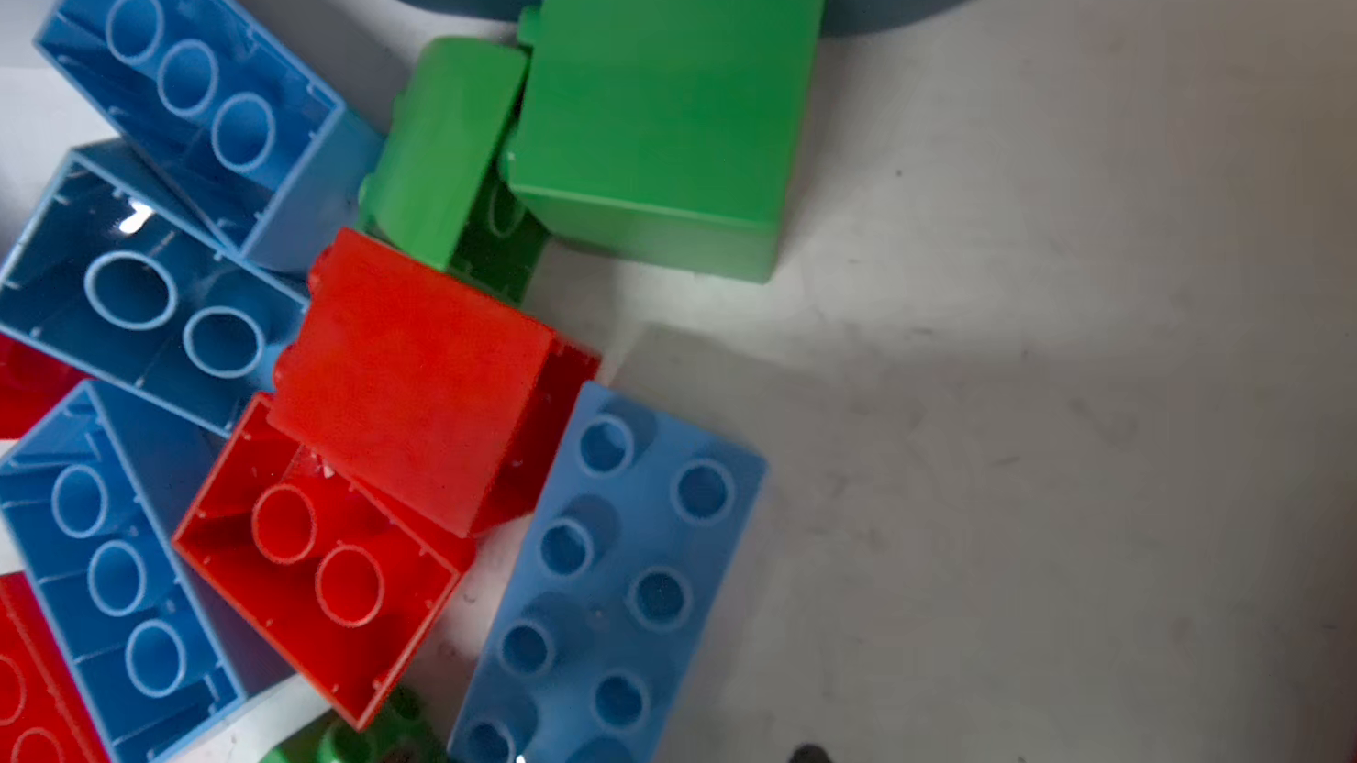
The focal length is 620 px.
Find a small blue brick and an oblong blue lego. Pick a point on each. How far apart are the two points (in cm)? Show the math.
Small blue brick: at (642, 512), depth ~ 9.6 cm
Oblong blue lego: at (116, 290), depth ~ 10.9 cm
Gap across the image ~ 9.8 cm
Depth gap = 10.9 - 9.6 = 1.3 cm
Distance = sqrt(gap across the image**2 + depth gap**2) = sqrt(9.8**2 + 1.3**2) = 9.9 cm
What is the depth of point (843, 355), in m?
0.108
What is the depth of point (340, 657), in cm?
10.5
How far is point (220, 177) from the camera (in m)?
0.117
